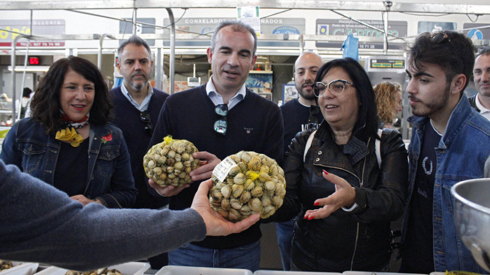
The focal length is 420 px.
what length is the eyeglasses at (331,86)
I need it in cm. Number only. 13
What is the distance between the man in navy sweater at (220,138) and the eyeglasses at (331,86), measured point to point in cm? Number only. 41
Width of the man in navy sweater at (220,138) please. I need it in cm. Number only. 44
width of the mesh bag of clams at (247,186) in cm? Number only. 20
